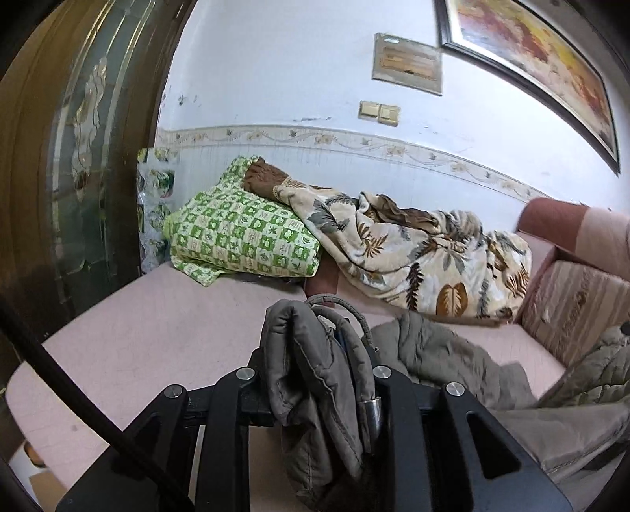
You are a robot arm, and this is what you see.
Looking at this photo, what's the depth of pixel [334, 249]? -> 68.7 centimeters.
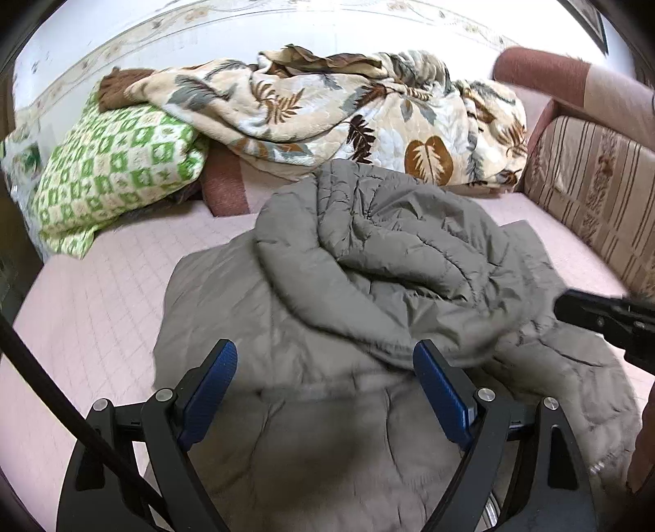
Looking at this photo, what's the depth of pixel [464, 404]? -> 6.4 centimeters.
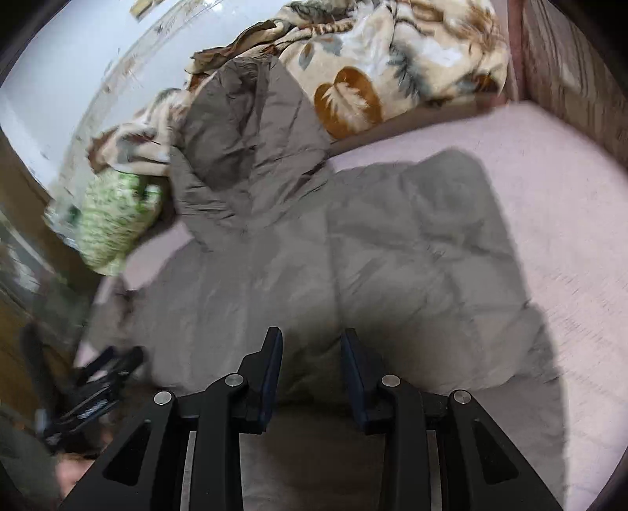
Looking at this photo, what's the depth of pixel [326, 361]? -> 14.0 centimeters.
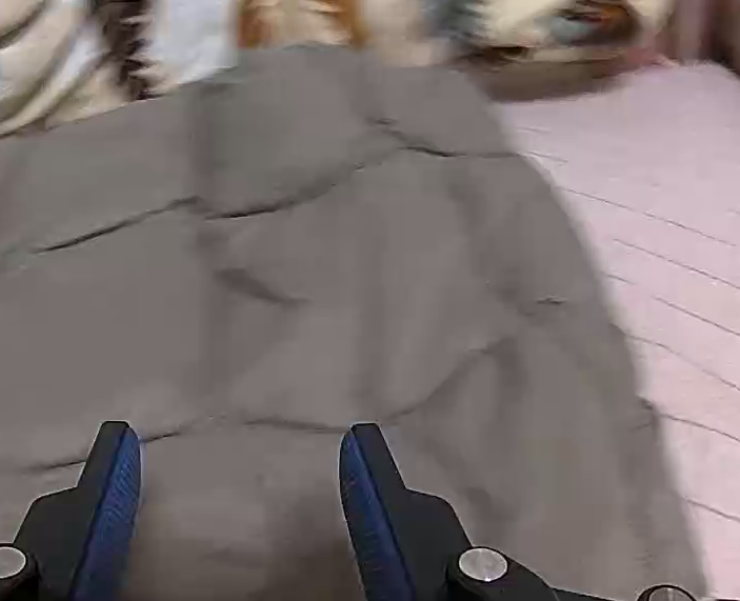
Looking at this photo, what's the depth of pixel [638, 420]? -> 15.0 centimeters.
